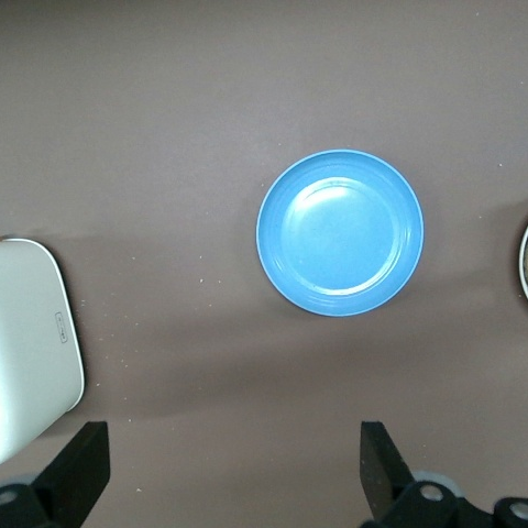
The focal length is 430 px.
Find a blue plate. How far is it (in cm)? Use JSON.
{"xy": [341, 219], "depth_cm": 52.5}
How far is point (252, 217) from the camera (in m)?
0.536
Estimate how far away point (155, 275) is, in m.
0.548
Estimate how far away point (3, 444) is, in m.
0.407
